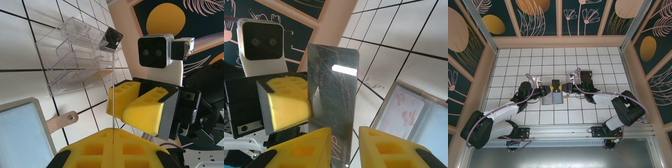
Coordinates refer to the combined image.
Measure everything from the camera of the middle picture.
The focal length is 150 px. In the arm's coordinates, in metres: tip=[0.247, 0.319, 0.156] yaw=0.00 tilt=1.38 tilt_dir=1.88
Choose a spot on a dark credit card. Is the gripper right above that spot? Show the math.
Dark credit card: at (333, 97)
Going straight down, the gripper lands at: (346, 134)
Error right in the image ≈ 0.005 m, ignoring height (the point only appears left of the landing spot because of the viewpoint)
Error up in the image ≈ 0.022 m
Image right, in the arm's axes = (cos(yaw), sin(yaw)) = (cos(0.00), sin(0.00)) = (1.000, 0.000)
Image up, in the arm's axes = (-sin(yaw), cos(yaw)) = (0.000, 1.000)
Move = error right × image right + error up × image up = 0.005 × (1.000, 0.000) + 0.022 × (0.000, 1.000) = (0.005, 0.022) m
Target = tip + move = (0.247, 0.319) + (0.005, 0.022) = (0.252, 0.341) m
Distance to move = √(0.005² + 0.022²) = 0.023 m
Lined up (within 0.02 m)? 0.023 ≥ 0.02, so no
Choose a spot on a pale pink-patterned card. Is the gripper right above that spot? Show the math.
Pale pink-patterned card: at (405, 114)
Going straight down, the gripper lands at: (346, 134)
Error right in the image ≈ -0.039 m, ignoring height (the point only appears right of the landing spot because of the viewpoint)
Error up in the image ≈ 0.072 m
Image right, in the arm's axes = (cos(yaw), sin(yaw)) = (cos(0.00), sin(0.00)) = (1.000, 0.000)
Image up, in the arm's axes = (-sin(yaw), cos(yaw)) = (0.000, 1.000)
Move = error right × image right + error up × image up = -0.039 × (1.000, 0.000) + 0.072 × (0.000, 1.000) = (-0.039, 0.072) m
Target = tip + move = (0.247, 0.319) + (-0.039, 0.072) = (0.208, 0.391) m
Distance to move = √((-0.039)² + 0.072²) = 0.082 m
Lined up (within 0.02 m)? 0.082 ≥ 0.02, so no
